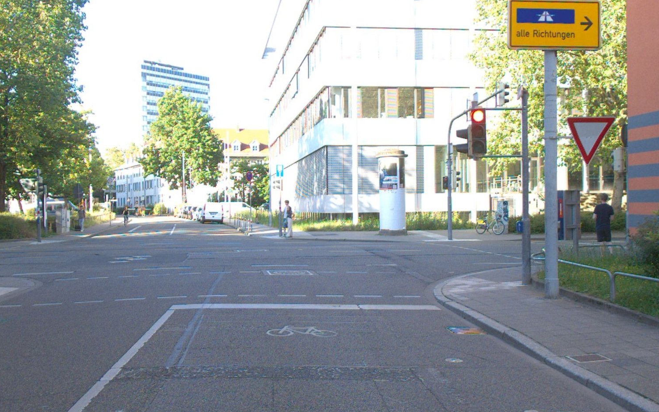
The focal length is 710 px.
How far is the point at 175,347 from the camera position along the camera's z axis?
7.83m

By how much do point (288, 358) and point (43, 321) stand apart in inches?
180

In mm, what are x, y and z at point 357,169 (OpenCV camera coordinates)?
(1722, -2115, 43340)

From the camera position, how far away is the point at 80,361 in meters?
7.32

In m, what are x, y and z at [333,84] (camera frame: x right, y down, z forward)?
(0.28, -7.65, 47.07)

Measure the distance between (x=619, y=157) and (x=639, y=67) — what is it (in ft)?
9.04

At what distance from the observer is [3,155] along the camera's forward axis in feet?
140

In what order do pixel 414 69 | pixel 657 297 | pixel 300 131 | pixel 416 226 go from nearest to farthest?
pixel 657 297
pixel 416 226
pixel 414 69
pixel 300 131

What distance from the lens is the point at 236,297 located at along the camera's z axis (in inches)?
482

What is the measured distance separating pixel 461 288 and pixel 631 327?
5.08 meters

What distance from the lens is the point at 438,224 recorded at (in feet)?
134

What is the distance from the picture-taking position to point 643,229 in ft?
38.2

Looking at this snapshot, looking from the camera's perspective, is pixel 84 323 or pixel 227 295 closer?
pixel 84 323

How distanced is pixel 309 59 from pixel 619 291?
4680 cm

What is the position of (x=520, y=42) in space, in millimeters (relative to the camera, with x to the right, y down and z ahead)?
(2989, -2431, 11242)

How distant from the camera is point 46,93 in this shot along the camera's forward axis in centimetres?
3422

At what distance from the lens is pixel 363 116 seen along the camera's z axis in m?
52.2

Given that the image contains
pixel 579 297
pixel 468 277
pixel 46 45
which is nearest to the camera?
pixel 579 297

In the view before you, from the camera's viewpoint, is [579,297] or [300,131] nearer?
[579,297]

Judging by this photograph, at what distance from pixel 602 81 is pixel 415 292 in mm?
23983

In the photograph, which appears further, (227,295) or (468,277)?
(468,277)

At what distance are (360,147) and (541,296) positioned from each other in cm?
3622

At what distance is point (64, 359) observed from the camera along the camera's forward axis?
749cm
